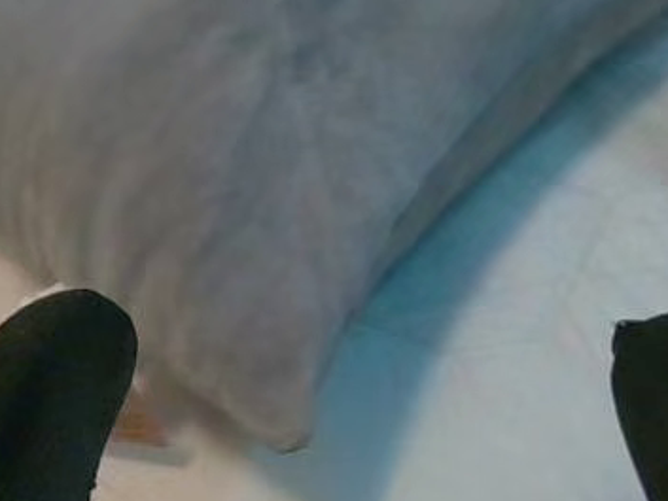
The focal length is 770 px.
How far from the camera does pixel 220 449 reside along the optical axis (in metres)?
0.289

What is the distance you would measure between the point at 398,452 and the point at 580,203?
0.141 metres

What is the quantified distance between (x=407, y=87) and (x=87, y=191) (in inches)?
4.04

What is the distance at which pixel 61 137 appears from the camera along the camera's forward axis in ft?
0.776

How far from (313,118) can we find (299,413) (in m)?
0.084

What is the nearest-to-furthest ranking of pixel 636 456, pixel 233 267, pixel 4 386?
pixel 4 386 < pixel 636 456 < pixel 233 267

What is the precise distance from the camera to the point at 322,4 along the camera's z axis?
231mm

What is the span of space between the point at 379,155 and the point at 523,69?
80mm

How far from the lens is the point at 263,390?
20.6cm

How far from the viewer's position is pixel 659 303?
0.308 metres

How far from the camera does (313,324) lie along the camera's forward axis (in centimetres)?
21.1

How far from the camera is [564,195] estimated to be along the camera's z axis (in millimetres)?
347

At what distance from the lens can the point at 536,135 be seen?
0.371 m

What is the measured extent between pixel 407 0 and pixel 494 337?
135 mm

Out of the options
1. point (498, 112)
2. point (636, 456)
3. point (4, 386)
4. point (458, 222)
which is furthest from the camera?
point (458, 222)

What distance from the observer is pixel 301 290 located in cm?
21.3

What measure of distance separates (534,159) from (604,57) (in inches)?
3.32

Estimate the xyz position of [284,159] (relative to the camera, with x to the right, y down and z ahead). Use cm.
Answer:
(-1.4, -2.6, 22.0)

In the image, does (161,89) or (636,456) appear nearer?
(636,456)

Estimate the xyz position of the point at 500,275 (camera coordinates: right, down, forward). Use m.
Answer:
(0.069, 0.011, 0.322)

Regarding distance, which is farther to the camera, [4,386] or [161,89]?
[161,89]

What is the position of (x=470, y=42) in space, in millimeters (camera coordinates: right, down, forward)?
(44, -68, 255)

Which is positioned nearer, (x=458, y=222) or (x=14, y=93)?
(x=14, y=93)
